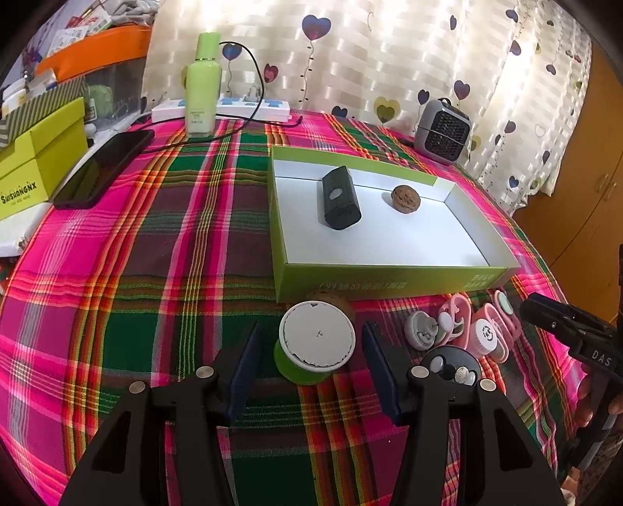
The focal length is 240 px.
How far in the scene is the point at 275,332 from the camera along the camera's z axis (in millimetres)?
128

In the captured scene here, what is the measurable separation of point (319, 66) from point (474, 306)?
541 millimetres

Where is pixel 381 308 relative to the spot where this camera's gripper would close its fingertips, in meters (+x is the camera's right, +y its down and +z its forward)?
(0.047, -0.006, 0.023)

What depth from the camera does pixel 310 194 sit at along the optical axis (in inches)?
8.62

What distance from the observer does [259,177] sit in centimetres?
22.3

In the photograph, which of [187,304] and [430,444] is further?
[187,304]

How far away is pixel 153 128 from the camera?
0.935ft

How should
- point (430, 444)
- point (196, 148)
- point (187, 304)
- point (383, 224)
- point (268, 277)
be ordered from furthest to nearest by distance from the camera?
1. point (196, 148)
2. point (383, 224)
3. point (268, 277)
4. point (187, 304)
5. point (430, 444)

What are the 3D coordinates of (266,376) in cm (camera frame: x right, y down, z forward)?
(-2.3, 5.7, 11.0)

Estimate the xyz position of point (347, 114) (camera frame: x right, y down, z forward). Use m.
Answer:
(0.087, -0.365, 0.498)

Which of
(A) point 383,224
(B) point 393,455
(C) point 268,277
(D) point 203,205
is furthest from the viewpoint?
(A) point 383,224

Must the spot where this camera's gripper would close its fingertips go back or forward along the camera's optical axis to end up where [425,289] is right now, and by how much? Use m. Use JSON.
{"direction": "forward", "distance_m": 0.027}

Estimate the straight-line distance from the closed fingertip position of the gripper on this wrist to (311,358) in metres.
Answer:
0.039

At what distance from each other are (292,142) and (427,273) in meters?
0.255

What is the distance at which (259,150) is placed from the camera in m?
0.265

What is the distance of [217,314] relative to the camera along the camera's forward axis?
4.94 inches

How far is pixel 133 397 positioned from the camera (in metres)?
0.053

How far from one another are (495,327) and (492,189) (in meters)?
0.935

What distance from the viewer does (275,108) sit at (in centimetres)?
34.4

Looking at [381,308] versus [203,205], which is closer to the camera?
[381,308]

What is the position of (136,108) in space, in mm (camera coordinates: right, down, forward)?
(-384, -342, 333)

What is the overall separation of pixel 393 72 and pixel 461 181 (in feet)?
1.067

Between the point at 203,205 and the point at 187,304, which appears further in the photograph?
the point at 203,205

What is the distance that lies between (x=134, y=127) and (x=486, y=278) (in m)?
0.549

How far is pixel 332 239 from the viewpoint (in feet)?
0.605

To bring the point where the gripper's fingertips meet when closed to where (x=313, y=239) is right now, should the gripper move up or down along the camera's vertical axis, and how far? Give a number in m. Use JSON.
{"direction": "up", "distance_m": 0.054}

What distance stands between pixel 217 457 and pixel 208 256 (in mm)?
127
